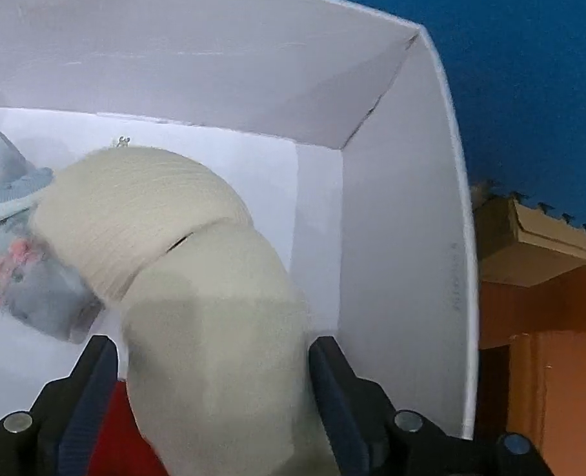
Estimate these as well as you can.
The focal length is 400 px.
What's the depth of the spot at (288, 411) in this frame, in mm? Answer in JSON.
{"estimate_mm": 92}
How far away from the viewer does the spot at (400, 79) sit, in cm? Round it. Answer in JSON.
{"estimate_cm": 19}
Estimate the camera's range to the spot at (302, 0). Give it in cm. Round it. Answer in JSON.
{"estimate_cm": 17}
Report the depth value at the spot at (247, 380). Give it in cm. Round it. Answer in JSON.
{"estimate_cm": 9}
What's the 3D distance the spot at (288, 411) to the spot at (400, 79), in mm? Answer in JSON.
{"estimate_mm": 166}
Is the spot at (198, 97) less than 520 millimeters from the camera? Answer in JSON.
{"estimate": true}
